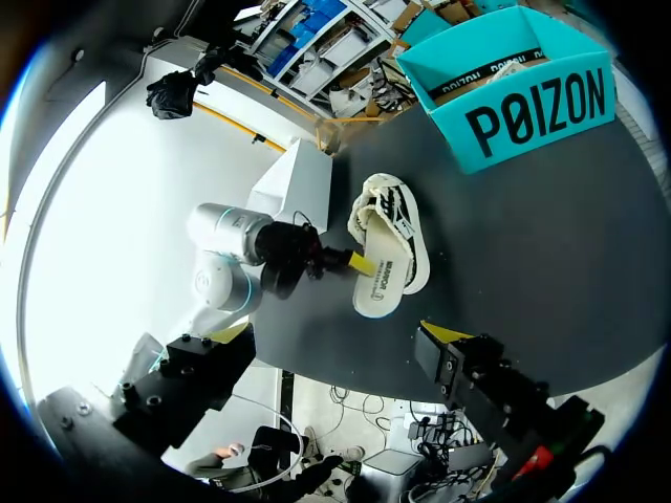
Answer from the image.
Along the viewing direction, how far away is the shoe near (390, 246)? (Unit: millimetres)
It's 321 millimetres away.
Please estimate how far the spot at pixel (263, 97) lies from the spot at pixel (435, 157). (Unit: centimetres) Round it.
Roughly 218 centimetres in a straight line.
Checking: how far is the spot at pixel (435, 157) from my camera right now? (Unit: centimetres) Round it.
Approximately 40 centimetres.
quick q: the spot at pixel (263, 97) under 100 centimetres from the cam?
no
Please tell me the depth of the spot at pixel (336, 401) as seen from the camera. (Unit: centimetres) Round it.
125 centimetres.
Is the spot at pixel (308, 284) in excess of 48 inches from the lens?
no
